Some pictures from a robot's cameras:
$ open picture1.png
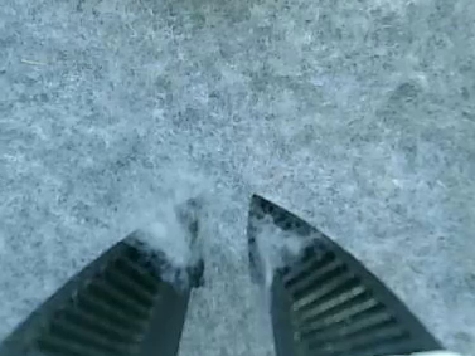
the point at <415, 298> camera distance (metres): 0.132
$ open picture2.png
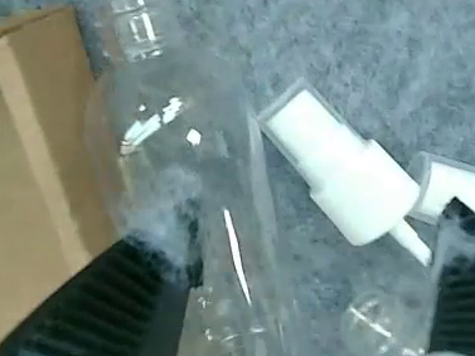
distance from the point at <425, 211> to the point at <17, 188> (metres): 0.114
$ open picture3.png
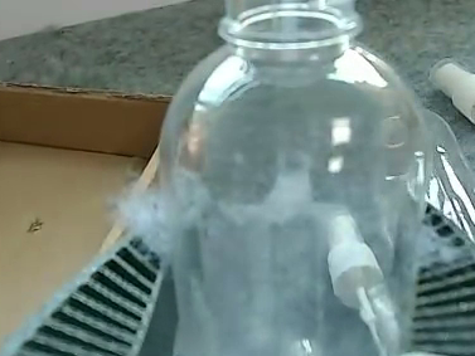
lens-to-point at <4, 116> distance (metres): 0.320
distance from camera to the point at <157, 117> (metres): 0.286
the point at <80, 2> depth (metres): 0.428
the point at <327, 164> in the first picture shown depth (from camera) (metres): 0.132
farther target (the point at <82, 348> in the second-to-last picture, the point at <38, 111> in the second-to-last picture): point at <38, 111> in the second-to-last picture
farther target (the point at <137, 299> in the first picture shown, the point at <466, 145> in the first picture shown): point at <466, 145> in the first picture shown
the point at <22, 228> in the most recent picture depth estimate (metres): 0.284
